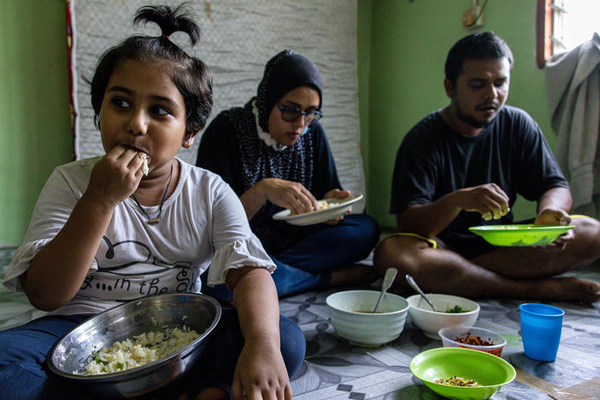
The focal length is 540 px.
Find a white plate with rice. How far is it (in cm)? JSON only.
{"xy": [321, 212], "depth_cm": 124.2}
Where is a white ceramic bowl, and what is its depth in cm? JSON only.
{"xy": [364, 320], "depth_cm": 106.8}
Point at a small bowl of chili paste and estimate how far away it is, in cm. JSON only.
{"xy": [473, 338], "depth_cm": 102.9}
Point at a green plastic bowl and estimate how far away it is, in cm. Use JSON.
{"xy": [520, 234], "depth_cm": 118.9}
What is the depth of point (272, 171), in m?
1.530
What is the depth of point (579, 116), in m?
1.748
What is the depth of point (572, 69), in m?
1.769
